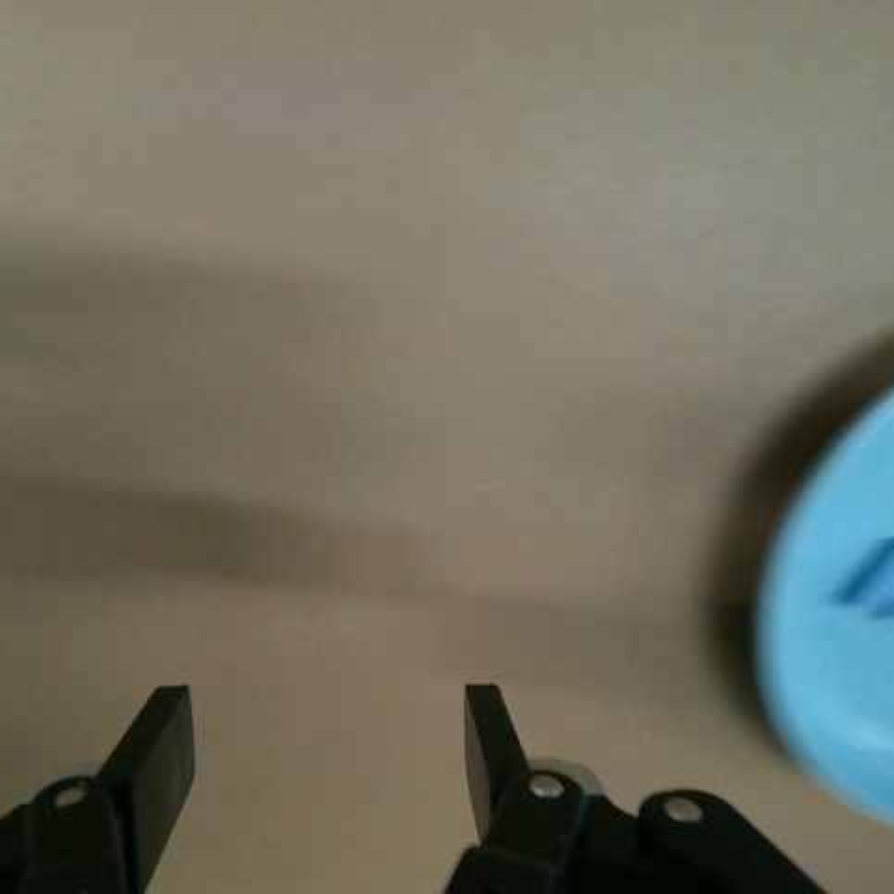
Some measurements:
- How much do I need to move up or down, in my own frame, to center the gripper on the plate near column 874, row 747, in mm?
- Down: 64mm.
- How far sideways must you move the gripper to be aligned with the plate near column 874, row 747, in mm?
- Right: 199mm.
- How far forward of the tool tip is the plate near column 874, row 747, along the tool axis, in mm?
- 95mm.
